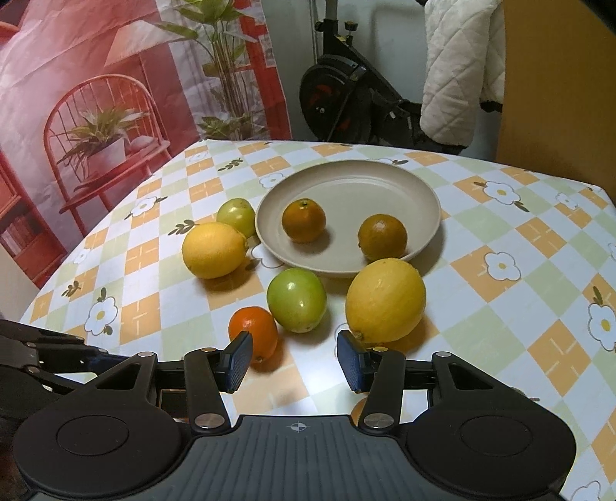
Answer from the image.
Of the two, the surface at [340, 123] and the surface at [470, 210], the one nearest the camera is the surface at [470, 210].
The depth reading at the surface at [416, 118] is 0.855 metres.
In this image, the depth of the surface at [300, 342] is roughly 0.227 metres.
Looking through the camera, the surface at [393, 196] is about 0.321 metres away.
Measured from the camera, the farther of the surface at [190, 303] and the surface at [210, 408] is the surface at [190, 303].
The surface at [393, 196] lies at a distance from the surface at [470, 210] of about 0.098 metres.
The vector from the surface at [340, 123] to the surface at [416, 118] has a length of 0.446 metres.
